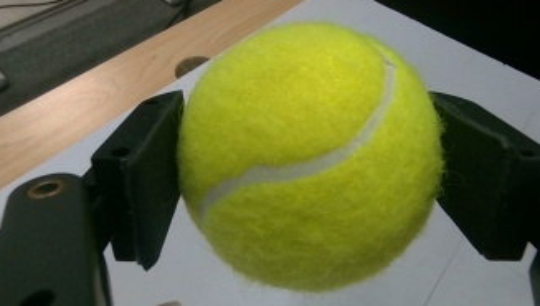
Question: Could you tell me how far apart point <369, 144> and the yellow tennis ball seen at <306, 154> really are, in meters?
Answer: 0.014 m

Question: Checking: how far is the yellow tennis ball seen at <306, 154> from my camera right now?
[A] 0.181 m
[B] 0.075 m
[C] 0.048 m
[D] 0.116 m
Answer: B

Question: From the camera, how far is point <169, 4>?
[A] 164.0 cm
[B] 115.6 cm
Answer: A

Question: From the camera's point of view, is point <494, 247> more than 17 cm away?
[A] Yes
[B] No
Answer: B

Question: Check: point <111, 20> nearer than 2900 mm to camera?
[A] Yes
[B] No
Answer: A

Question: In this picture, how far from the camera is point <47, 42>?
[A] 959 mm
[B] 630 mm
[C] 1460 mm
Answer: C

